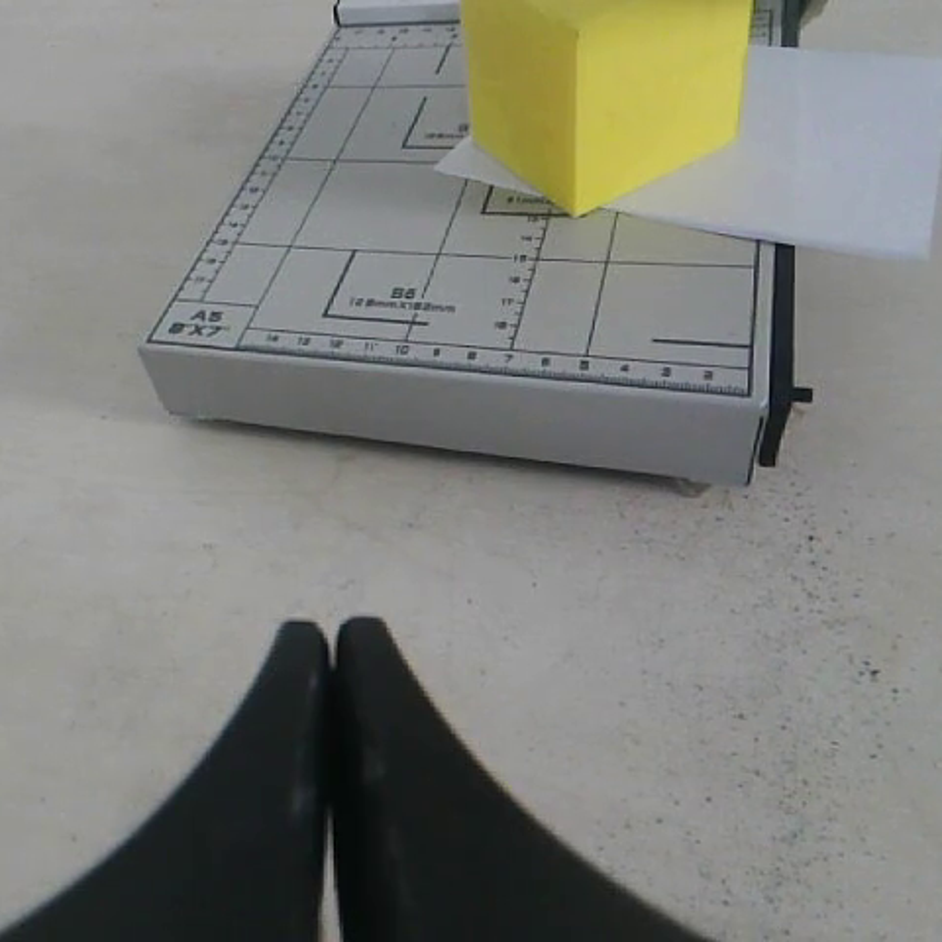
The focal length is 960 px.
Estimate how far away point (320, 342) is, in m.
0.283
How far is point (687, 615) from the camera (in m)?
0.242
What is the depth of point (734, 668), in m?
0.231
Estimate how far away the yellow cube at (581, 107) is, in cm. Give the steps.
True size ≈ 8.3 cm
Opposite edges: (470, 107), (740, 107)
Apparent size = 740 − 470 = 270 px
Distance from the camera = focal length × true size ÷ apparent size = 960 × 8.3 ÷ 270 = 29.5 cm
